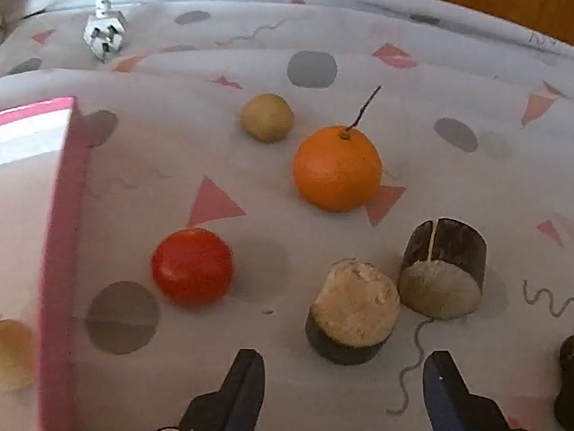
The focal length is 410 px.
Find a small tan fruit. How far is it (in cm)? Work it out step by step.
Pixel: (267, 117)
Edges: (250, 136), (285, 100)
Span in pixels = sqrt((285 - 250)^2 + (136 - 100)^2) = 50 px
True span ≈ 2.6 cm
Depth = focal length * true span / span in pixels = 410 * 2.6 / 50 = 21.3 cm
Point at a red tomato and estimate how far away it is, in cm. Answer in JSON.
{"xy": [193, 266], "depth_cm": 13.8}
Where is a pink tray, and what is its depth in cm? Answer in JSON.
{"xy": [60, 212], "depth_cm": 13.2}
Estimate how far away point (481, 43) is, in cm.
33.6
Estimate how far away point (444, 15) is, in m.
0.344
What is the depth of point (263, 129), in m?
0.201
